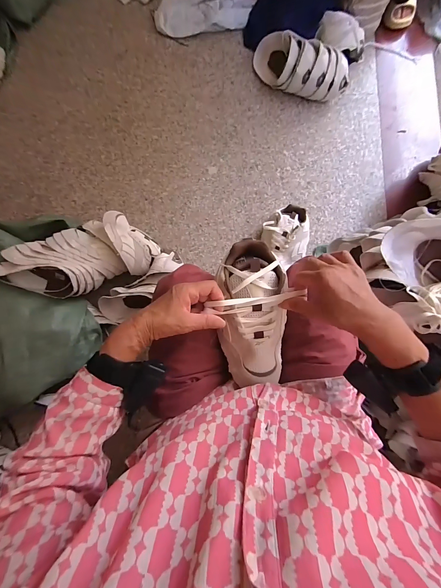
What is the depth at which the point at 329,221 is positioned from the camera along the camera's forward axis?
0.89 metres

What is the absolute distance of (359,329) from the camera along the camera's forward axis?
29.8 centimetres

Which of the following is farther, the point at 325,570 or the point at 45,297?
the point at 45,297

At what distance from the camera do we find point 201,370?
41.3cm

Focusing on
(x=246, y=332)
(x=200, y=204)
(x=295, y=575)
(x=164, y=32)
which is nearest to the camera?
(x=295, y=575)

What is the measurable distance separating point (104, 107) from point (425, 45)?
52.36 inches

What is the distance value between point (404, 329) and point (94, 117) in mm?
1240

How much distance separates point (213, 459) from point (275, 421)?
0.08 metres

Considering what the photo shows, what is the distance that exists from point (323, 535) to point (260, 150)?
1.06 meters

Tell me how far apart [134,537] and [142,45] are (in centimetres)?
147.9

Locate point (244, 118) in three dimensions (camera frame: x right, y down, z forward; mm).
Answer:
(92, -680, 948)

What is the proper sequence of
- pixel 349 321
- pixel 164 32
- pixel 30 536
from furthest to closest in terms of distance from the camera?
pixel 164 32, pixel 349 321, pixel 30 536

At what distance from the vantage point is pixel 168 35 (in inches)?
39.75

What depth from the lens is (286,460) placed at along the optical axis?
0.23 m

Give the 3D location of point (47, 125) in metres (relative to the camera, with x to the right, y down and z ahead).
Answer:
(-0.682, -0.662, 0.965)

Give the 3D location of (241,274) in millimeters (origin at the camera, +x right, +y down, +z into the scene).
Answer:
(33, -30, 387)

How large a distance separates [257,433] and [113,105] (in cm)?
124.9

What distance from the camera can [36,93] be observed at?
3.267 feet

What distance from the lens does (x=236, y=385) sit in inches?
15.93

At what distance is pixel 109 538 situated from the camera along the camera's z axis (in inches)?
7.37

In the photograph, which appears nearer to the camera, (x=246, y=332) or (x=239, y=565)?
(x=239, y=565)

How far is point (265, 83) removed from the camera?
969mm

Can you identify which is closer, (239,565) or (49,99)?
(239,565)
